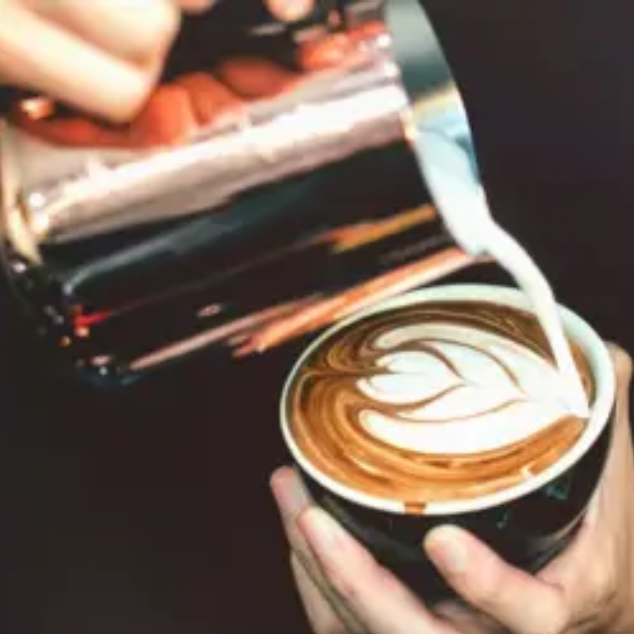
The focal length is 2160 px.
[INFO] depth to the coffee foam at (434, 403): 625 mm
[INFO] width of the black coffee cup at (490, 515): 83 mm
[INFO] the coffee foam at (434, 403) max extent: 89 mm
